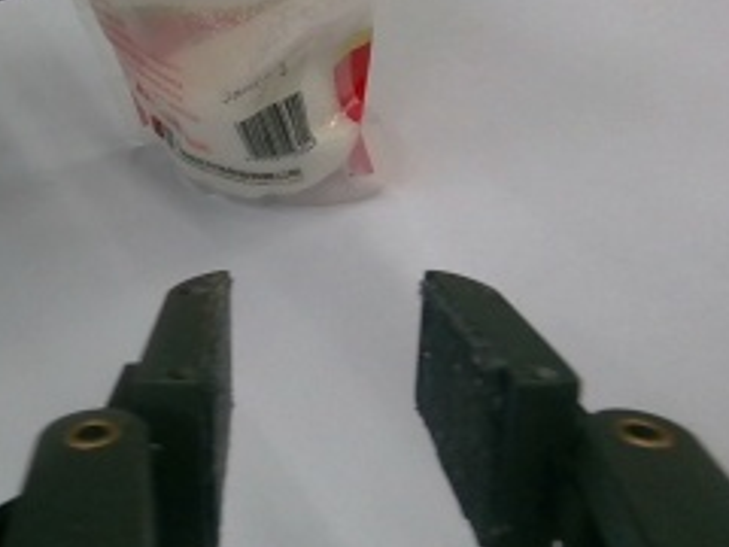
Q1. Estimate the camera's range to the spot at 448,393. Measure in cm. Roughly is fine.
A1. 9 centimeters

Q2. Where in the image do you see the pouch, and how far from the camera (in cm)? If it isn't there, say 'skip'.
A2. 241,53, 20 centimeters

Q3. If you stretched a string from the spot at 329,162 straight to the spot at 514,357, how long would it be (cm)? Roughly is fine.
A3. 17 centimeters

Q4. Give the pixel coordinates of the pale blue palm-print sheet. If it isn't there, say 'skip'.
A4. skip

